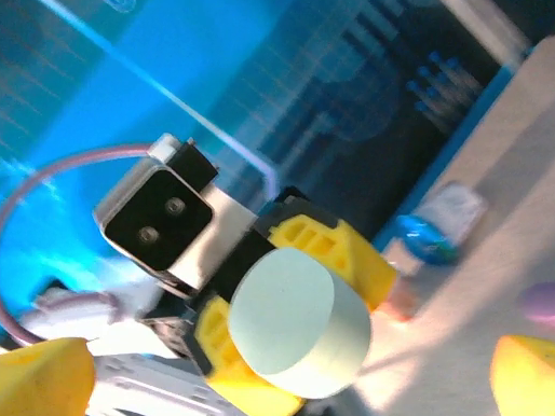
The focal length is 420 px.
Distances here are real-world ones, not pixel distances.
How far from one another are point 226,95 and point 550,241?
0.544 meters

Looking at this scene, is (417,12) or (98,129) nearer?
(98,129)

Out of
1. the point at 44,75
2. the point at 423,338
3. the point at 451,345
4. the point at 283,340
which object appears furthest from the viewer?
the point at 44,75

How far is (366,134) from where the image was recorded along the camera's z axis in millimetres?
815

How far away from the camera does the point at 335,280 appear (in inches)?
5.15

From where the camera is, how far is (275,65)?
0.759 meters

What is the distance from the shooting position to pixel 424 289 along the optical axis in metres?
0.624

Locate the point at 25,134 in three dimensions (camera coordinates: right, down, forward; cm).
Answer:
(-41.3, -12.1, 69.2)

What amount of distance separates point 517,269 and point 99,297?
47.5cm

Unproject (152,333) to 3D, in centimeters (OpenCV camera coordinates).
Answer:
(-11.5, 11.6, 39.5)

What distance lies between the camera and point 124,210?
0.608 feet

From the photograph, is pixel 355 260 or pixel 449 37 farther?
pixel 449 37

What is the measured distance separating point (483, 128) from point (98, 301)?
0.694m

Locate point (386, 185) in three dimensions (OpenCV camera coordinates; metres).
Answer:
(0.217, -0.044, 0.840)

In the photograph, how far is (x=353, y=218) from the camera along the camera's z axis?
2.742ft

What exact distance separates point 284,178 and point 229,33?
0.274 metres

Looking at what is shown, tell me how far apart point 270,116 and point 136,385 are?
1.604 feet

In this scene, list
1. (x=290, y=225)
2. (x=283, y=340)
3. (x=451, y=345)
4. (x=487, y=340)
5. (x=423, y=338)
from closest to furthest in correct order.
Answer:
(x=283, y=340) → (x=290, y=225) → (x=487, y=340) → (x=451, y=345) → (x=423, y=338)

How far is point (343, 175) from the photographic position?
32.19 inches

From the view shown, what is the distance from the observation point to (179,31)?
0.717 metres

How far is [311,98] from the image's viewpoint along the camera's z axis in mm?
782

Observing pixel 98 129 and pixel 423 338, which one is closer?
pixel 423 338
